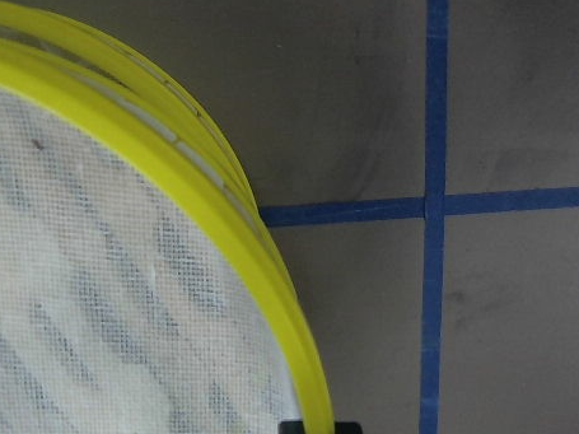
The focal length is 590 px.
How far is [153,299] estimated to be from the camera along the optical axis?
198 millimetres

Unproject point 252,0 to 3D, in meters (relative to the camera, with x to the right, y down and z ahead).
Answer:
(-0.016, -0.092, 0.256)

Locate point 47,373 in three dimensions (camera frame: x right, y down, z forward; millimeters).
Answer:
(-88, 57, 211)

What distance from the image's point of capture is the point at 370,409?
0.999 ft

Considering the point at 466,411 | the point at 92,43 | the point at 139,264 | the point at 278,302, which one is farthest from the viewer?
the point at 466,411

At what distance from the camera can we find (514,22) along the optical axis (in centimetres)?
27.3

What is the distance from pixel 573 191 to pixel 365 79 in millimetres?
118

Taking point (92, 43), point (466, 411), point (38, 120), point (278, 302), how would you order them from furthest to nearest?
point (466, 411) > point (92, 43) > point (38, 120) > point (278, 302)

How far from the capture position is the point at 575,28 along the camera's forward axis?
0.277 metres

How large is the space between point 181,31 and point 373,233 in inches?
4.98

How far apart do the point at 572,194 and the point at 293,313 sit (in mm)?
203

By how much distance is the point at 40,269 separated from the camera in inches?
7.94

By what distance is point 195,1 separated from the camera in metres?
0.254

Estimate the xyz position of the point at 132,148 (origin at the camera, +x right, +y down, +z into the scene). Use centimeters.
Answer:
(-3.5, -1.5, 13.1)

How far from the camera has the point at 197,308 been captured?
0.195 metres

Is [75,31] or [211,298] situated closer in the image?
[211,298]

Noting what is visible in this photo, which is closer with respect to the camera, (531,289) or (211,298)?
(211,298)

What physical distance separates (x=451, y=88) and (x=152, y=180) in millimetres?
183

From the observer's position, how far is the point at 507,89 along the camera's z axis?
0.915 feet

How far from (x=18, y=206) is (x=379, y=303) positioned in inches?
6.82

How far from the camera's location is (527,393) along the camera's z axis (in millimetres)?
314

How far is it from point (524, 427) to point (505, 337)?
0.055m

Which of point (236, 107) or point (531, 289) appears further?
point (531, 289)
